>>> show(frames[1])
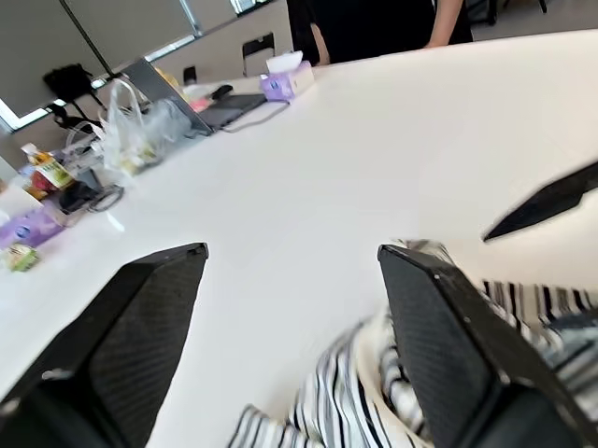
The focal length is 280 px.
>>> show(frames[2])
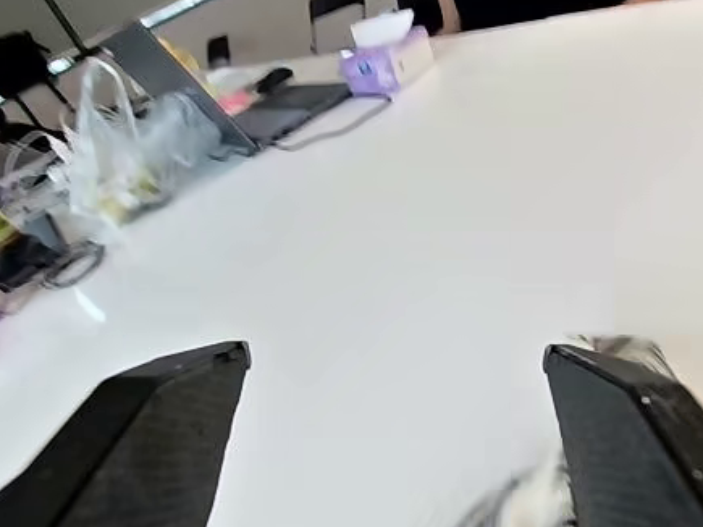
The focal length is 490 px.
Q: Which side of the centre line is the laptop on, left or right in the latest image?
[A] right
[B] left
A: [B]
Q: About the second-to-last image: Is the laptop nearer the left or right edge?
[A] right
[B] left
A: [B]
